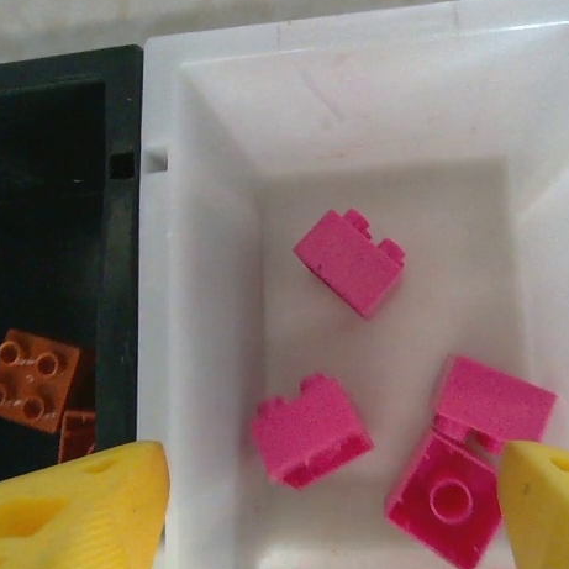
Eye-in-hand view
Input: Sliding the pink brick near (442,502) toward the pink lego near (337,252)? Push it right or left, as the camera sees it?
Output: left
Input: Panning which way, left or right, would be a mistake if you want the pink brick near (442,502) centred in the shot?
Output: left
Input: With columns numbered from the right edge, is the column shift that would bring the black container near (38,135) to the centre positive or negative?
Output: negative
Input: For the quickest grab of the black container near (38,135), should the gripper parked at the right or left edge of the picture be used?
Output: left
